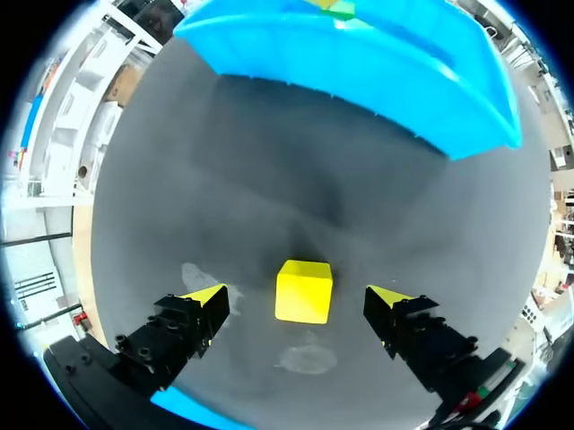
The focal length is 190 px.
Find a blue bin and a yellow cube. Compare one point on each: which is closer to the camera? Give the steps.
Blue bin: pixel (423, 84), depth ≈ 5.8 cm
Yellow cube: pixel (303, 281), depth ≈ 9.7 cm
Compare the depths: 5.8 < 9.7
Closer to the camera: blue bin
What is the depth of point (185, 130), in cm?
13.5
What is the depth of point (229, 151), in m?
0.131
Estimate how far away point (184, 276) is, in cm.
14.1
